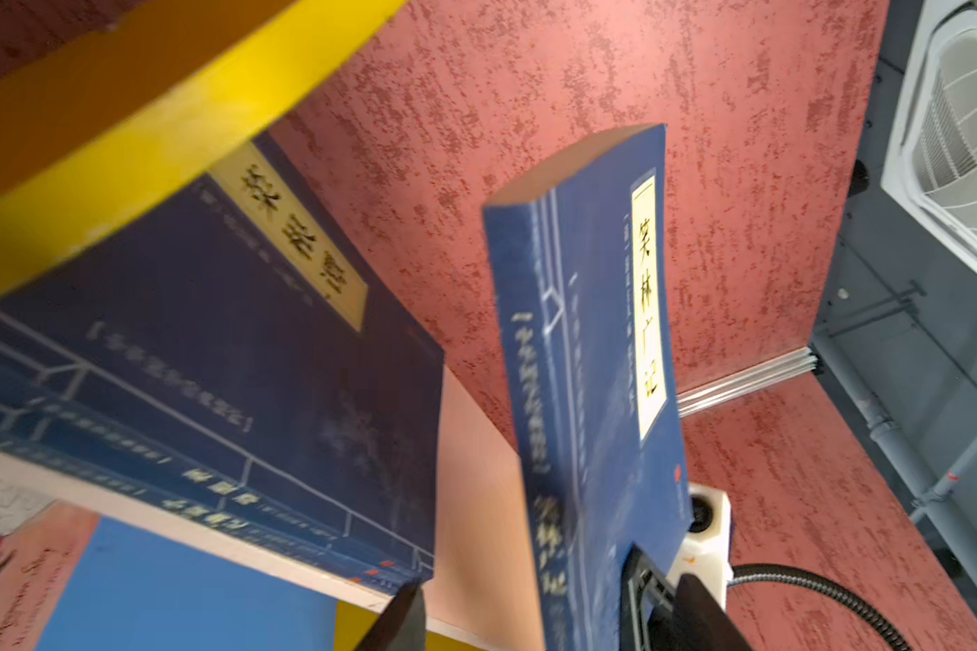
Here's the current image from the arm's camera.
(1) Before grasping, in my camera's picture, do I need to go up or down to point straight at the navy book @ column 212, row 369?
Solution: up
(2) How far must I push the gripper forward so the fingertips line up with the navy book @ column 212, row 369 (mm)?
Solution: 62
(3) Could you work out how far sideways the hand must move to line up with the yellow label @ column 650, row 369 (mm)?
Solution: 42 right
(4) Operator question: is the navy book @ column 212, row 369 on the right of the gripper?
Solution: No.
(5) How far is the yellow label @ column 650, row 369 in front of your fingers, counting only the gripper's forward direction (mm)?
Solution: 102
